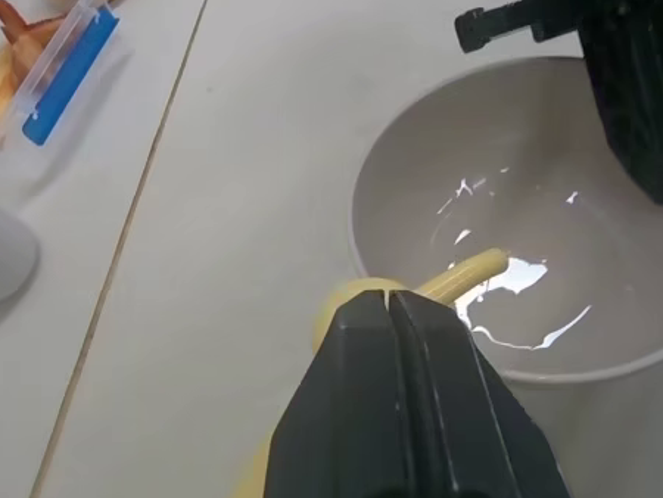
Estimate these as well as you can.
Q1. closest to cam between pixel column 651, row 112 and pixel column 0, row 127?
A1. pixel column 651, row 112

Q2. What's the length of the vector from pixel column 411, row 131 to pixel column 476, row 120 (millimetres)?
A2. 29 millimetres

Q3. Give the depth of pixel column 544, row 173 relative to the camera. Give it in millimetres.
A3. 242 millimetres

Q4. Pixel column 411, row 131 — depth (millimetres)?
A4. 231 millimetres

